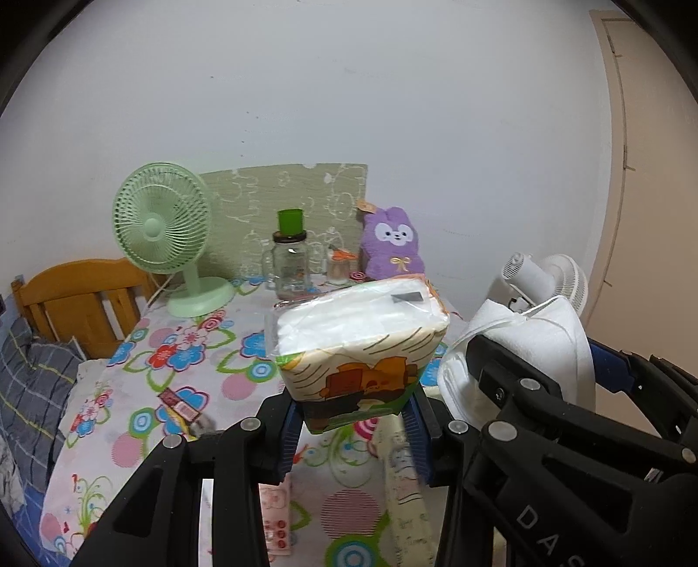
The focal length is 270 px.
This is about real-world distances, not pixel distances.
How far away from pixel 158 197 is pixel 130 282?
0.395 m

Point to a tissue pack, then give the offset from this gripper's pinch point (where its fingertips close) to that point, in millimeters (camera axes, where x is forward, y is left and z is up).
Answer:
(359,338), offset (-60, -2, 26)

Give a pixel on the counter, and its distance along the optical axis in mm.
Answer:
(144, 384), 320 mm

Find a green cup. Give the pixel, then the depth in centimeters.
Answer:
(291, 222), 50.1 centimeters

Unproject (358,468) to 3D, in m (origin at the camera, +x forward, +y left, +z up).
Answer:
(0.250, -0.007, -0.175)

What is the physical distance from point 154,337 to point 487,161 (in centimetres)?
92.6

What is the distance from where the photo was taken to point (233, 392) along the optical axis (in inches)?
13.21

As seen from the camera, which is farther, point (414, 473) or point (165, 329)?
point (165, 329)

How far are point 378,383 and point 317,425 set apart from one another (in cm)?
3.8

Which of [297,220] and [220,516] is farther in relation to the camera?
[297,220]

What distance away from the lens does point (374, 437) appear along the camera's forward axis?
0.260 meters

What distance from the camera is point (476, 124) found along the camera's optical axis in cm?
55.4

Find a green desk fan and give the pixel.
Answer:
(163, 227)

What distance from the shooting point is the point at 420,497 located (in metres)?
0.138

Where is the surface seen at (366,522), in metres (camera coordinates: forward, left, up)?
(0.194, -0.014, -0.208)

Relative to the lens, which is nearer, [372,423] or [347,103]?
[372,423]

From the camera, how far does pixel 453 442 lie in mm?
69

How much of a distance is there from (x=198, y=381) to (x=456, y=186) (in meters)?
0.736

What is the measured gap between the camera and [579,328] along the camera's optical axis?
0.281 ft

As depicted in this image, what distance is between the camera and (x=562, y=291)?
57.9 centimetres

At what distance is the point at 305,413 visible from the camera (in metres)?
0.090
